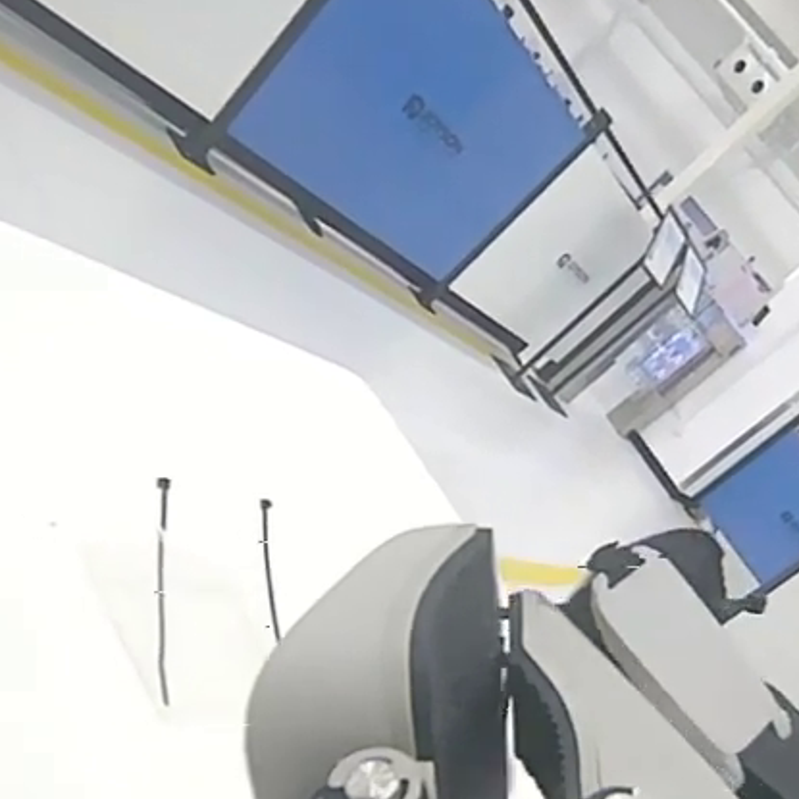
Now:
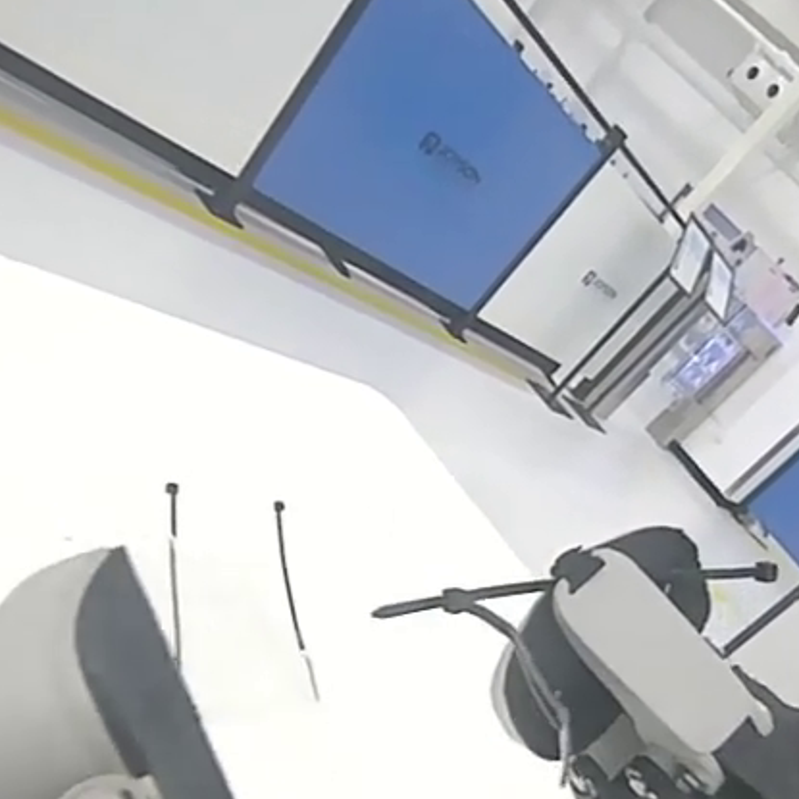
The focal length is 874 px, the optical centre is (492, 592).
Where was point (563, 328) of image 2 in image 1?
[533, 307]
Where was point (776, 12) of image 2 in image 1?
[767, 8]
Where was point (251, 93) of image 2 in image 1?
[233, 36]
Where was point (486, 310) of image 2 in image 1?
[457, 283]
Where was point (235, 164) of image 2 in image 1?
[211, 107]
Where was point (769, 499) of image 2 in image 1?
[721, 495]
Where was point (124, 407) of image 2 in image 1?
[109, 384]
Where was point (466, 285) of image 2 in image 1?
[439, 256]
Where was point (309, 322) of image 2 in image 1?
[276, 279]
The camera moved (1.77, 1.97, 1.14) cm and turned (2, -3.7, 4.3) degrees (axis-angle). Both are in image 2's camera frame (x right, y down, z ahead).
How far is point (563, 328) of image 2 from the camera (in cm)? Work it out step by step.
In image 1: (533, 307)
Lens distortion: small
Without the rotation = (533, 307) rotated by (-2, 3.7, -4.3) degrees = (569, 335)
Parallax in y = 335 - 328 = 7 px, too small to triangulate
Estimated depth ~ 353.5 cm
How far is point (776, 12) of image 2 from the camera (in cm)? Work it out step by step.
In image 1: (767, 8)
Lens distortion: small
Without the rotation = (767, 8) rotated by (-2, 3.7, -4.3) degrees = (779, 19)
Parallax in y = 19 - 12 = 7 px, too small to triangulate
Estimated depth ~ 445.2 cm
